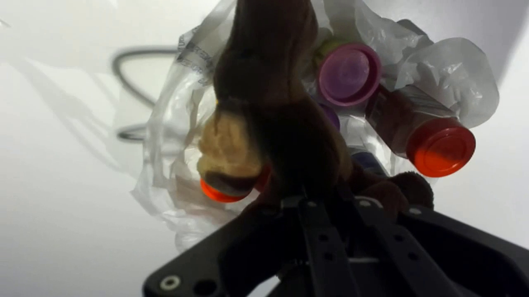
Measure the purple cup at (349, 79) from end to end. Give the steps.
True size ≈ 5.0 cm
Opposite edges: (349, 43), (349, 106)
Size in the image = 106 − 43 = 63 px
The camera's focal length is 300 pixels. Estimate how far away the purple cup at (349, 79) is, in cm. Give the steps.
Distance from the camera = focal length × true size / size in the image = 300 × 5.0 / 63 = 23.8 cm
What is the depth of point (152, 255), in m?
0.42
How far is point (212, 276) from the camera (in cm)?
8.8
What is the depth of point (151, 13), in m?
0.26
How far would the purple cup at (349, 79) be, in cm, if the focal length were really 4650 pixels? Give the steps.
Distance from the camera = focal length × true size / size in the image = 4650 × 5.0 / 63 = 369.0 cm
